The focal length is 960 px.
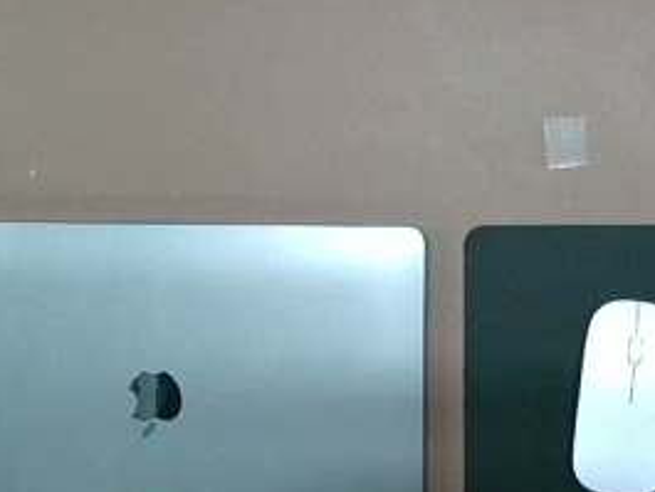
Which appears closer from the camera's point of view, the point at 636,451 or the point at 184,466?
the point at 636,451

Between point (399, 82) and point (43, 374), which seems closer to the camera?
point (399, 82)

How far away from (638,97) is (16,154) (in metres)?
0.37

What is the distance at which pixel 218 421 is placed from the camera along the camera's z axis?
58.5 cm

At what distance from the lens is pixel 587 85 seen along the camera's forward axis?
544 millimetres

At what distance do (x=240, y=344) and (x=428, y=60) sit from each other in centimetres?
19.9

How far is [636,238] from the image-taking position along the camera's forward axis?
54.1cm

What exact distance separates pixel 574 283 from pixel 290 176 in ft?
0.59

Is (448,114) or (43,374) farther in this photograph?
(43,374)

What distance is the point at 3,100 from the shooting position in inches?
24.01

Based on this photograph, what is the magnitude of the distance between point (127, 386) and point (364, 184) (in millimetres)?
181

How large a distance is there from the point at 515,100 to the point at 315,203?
13.3cm

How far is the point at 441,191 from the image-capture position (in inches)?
22.16

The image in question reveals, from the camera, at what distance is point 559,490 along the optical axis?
55.5 cm

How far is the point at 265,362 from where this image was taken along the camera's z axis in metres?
0.58

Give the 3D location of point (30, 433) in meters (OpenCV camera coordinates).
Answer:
(-0.169, 0.108, 0.607)

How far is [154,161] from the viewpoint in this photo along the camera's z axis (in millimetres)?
594

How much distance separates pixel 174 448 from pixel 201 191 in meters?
0.15

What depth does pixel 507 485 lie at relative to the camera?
56.1 cm

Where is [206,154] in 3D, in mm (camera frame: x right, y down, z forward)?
(-69, -55, 588)

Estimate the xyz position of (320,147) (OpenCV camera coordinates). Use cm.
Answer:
(-0.3, -5.9, 57.5)
